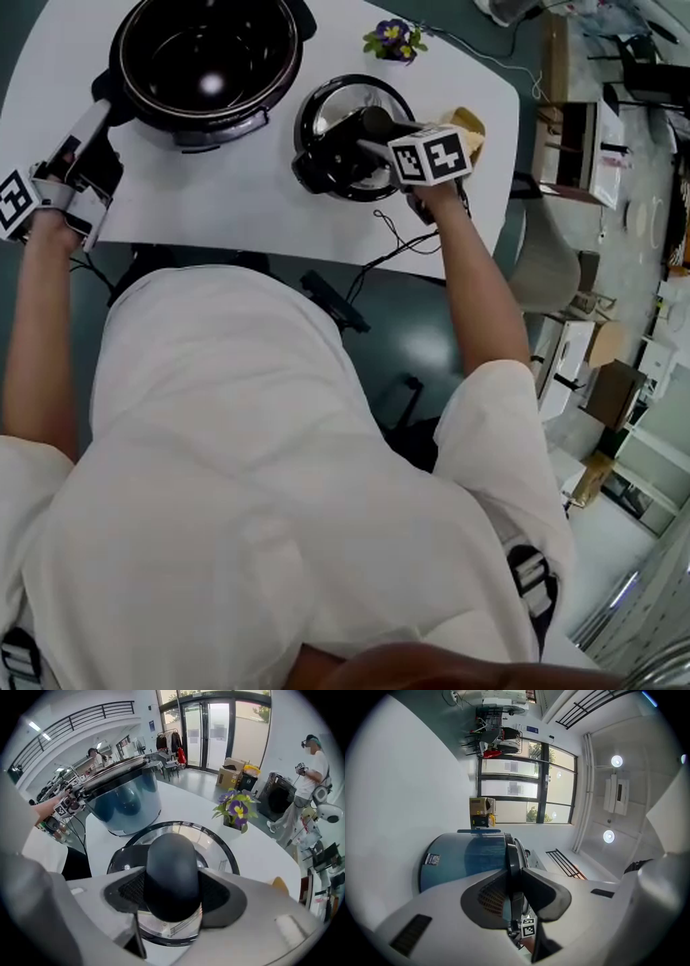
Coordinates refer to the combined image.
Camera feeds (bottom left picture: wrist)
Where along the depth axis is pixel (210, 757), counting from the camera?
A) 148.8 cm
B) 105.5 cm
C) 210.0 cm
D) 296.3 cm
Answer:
C
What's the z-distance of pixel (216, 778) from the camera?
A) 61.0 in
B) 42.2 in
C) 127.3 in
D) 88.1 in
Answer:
D
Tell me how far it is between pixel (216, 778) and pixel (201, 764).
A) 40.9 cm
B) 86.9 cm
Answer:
B
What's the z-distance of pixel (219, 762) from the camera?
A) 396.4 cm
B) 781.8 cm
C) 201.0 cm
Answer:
C
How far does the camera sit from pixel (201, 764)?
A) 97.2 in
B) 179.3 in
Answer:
A
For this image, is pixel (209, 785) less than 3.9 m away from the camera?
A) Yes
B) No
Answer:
A
